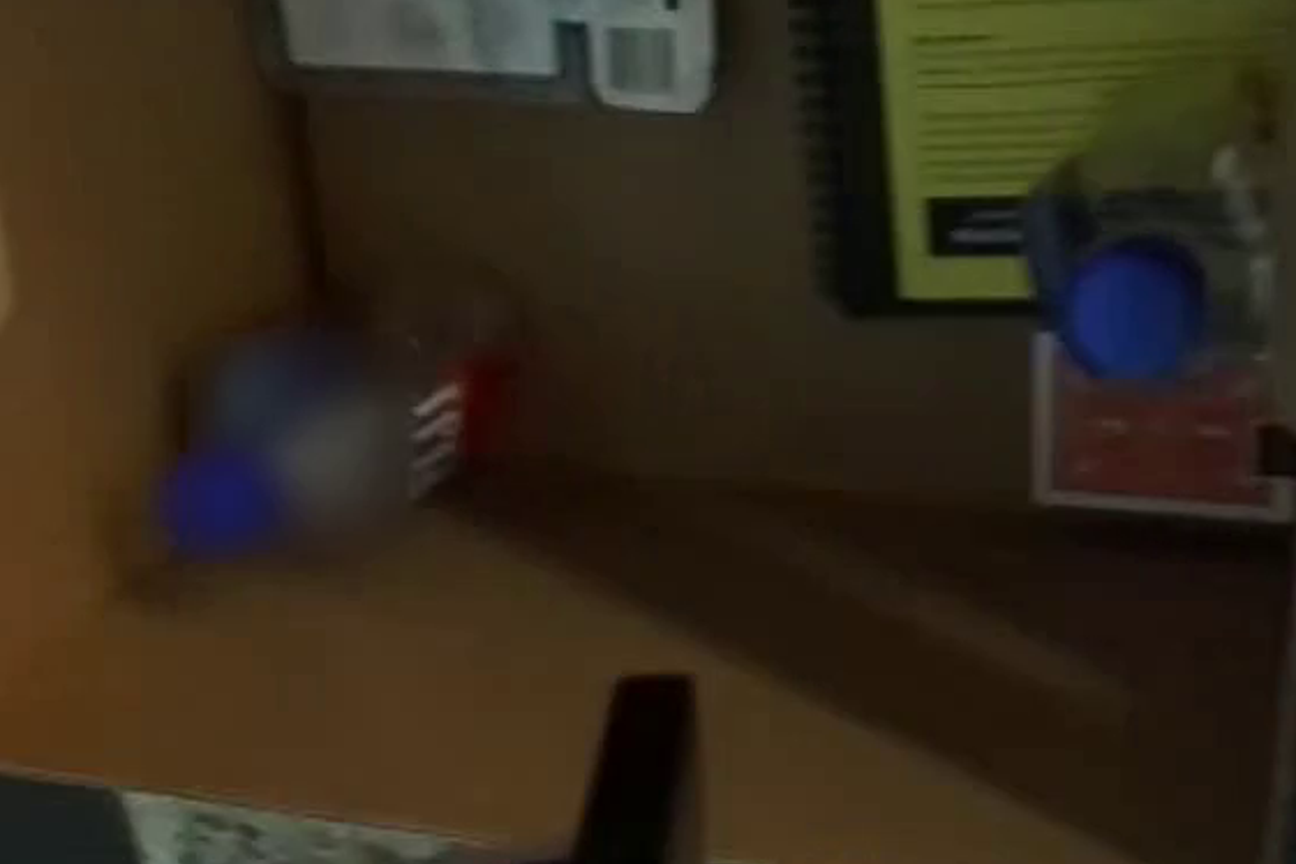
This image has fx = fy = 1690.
### What's the rounded blue cap near [1135, 285]'s width? Round it.
It's about 3 cm across.

### how far away is the rounded blue cap near [1135, 285] from the camera in this shot
Round it.
37 cm, roughly.

